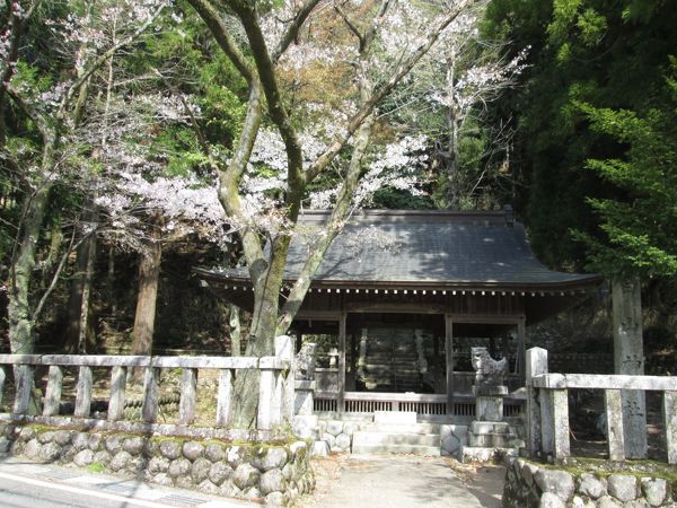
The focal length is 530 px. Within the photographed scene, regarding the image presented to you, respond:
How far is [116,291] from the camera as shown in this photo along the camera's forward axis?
22586 mm

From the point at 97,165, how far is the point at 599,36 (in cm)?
992

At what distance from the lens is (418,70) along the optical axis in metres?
19.9

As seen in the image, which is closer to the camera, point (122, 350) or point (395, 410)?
point (395, 410)

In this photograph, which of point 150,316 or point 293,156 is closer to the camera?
point 293,156

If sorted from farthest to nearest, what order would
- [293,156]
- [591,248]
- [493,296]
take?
[493,296]
[591,248]
[293,156]

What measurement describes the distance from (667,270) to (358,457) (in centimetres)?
608

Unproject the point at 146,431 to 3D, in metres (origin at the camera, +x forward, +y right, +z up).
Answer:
(6.66, -2.40, -2.22)

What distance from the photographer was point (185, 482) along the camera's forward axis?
6.14 meters

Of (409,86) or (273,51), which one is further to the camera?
(409,86)

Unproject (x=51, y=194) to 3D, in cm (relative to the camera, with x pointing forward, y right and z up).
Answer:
(1215, -651, 134)

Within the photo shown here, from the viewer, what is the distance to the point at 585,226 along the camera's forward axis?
12.2 m

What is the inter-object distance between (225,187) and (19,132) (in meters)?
7.07

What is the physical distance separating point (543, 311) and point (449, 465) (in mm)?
4211

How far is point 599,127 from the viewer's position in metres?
8.44

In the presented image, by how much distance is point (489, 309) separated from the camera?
1109cm

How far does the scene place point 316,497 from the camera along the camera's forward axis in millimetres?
6916

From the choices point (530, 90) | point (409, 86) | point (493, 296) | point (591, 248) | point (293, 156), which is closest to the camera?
point (293, 156)

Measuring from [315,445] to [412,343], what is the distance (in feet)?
42.8

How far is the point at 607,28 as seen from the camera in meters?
10.5

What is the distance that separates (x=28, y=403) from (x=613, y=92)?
11175 mm

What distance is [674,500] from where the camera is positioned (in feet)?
15.9

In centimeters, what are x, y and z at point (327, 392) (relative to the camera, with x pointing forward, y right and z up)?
(1129, -23, -294)
